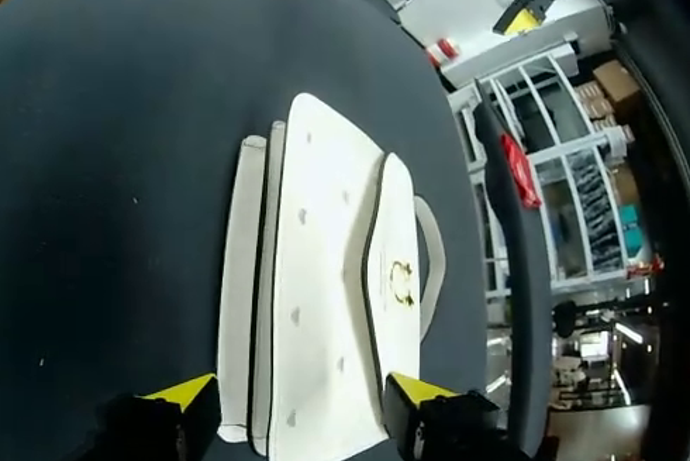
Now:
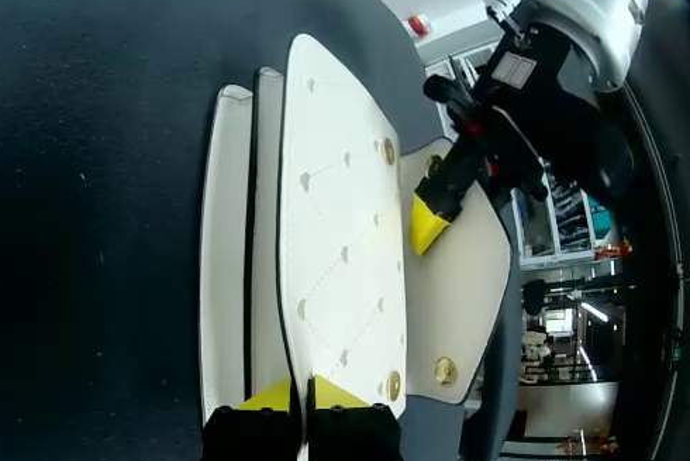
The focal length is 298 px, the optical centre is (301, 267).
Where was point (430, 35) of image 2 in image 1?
[459, 58]
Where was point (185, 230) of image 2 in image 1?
[215, 250]
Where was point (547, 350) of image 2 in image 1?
[581, 375]
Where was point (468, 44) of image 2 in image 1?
[495, 65]
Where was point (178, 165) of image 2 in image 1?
[210, 197]
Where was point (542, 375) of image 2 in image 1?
[576, 401]
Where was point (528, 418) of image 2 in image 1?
[560, 444]
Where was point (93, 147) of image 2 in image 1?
[140, 180]
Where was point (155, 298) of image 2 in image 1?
[188, 302]
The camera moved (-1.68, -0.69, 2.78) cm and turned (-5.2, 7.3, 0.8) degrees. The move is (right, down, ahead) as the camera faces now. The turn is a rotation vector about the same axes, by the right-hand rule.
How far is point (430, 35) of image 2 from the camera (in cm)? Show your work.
Match in image 1: (459, 58)
Lens distortion: too large to triangulate
Estimated depth ≈ 242.6 cm
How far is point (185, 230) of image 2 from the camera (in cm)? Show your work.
Match in image 1: (215, 250)
Lens distortion: too large to triangulate
Estimated depth ≈ 13.3 cm
